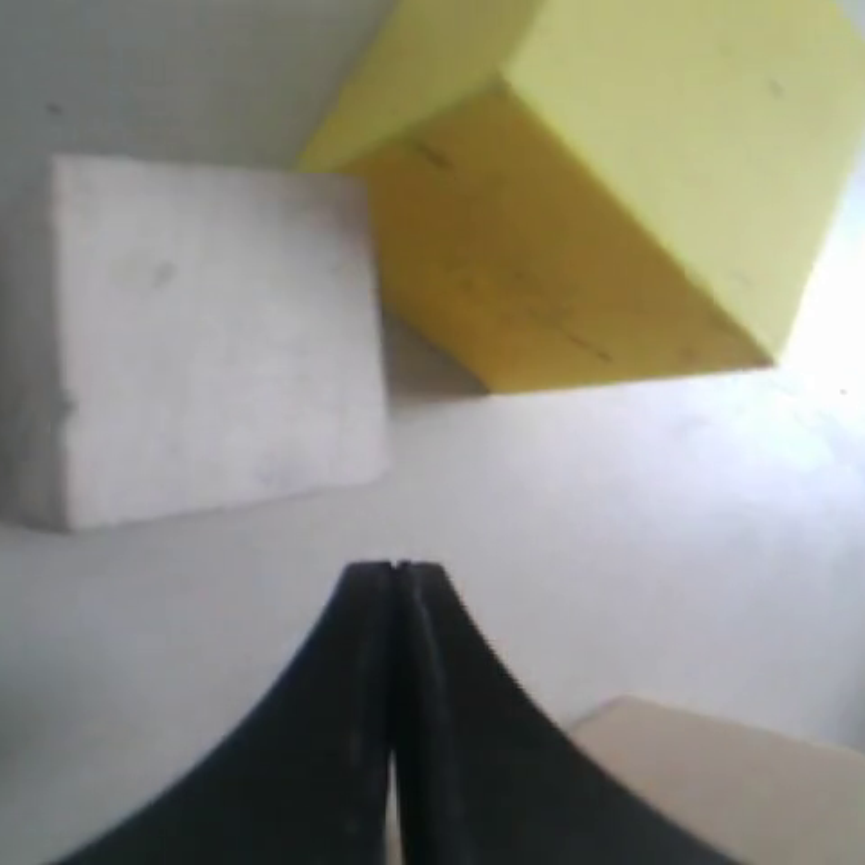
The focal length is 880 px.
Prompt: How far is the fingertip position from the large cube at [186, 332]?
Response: About 0.051m from the large cube at [186, 332].

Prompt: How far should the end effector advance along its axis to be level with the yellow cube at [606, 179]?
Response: That'd be 0.008m.

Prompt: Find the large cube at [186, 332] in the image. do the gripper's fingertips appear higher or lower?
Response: The gripper's fingertips are lower in the image.

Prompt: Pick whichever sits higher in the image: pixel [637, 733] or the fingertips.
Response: In the image, the fingertips appear higher than pixel [637, 733].

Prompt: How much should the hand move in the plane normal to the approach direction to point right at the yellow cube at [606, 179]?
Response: Move the gripper 0.024m right and 0.058m up.

